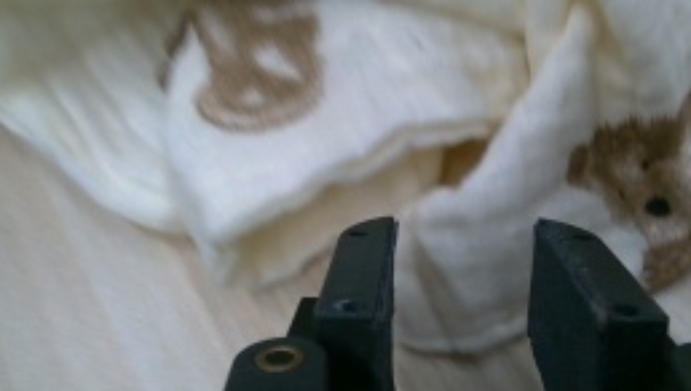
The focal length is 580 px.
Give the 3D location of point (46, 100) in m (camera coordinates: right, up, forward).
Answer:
(-0.069, 0.022, 0.144)

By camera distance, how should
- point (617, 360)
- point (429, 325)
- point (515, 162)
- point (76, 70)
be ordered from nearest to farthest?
1. point (617, 360)
2. point (515, 162)
3. point (429, 325)
4. point (76, 70)

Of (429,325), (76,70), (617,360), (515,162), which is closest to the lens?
(617,360)

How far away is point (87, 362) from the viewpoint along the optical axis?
129 millimetres

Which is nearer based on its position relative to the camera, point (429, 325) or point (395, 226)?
point (395, 226)

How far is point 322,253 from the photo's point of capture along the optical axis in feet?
0.380

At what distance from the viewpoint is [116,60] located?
5.59 inches

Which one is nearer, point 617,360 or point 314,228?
point 617,360

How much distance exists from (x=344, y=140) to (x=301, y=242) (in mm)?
21

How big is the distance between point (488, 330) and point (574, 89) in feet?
0.161

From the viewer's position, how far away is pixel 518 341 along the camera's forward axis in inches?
4.31

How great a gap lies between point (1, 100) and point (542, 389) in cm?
13.8

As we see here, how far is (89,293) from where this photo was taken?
0.137m

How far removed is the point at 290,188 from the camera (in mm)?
97

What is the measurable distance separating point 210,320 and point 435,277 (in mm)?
58

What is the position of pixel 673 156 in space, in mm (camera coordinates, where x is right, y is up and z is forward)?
(61, 7, 103)

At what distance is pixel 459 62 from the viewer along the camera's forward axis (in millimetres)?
102

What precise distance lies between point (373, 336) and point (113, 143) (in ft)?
0.289

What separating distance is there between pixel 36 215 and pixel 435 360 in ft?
0.342

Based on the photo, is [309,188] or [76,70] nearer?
[309,188]

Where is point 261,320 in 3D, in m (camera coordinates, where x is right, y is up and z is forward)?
(-0.017, -0.025, 0.119)

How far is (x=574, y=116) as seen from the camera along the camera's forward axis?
0.291 ft

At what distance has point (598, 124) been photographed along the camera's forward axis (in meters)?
0.093
